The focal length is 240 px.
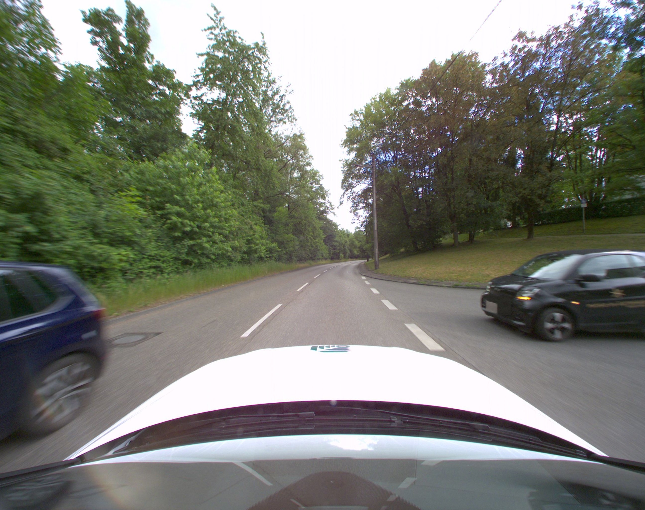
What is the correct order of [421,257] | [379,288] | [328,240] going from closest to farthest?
1. [379,288]
2. [421,257]
3. [328,240]

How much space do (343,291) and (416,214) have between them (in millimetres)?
21457

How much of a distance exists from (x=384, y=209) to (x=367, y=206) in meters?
1.82

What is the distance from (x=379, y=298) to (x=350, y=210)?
19243 mm

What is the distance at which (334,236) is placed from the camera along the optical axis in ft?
206

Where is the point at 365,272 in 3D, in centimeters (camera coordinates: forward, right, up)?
(1999, 319, -157)

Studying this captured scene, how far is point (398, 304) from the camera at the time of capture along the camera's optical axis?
7.52 metres

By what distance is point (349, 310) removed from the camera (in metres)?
6.72

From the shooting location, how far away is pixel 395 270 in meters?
17.0

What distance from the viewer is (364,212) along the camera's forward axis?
91.1 ft

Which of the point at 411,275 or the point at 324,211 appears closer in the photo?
the point at 411,275

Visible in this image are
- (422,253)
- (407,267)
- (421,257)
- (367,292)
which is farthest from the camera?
(422,253)

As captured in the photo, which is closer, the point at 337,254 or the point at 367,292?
the point at 367,292

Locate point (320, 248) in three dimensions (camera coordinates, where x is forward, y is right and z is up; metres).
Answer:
(43.75, -1.13, 0.89)

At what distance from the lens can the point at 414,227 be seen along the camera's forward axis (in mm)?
27746

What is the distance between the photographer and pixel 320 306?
288 inches

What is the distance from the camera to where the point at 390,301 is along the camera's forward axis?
8.19 metres

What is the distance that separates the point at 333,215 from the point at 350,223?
3558 centimetres

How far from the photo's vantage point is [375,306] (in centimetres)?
725

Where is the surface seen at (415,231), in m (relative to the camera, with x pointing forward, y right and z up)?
(27.50, 10.06, 2.49)

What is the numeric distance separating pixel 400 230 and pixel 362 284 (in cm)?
1717

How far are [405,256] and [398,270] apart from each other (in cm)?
1220

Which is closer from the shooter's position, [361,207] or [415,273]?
[415,273]
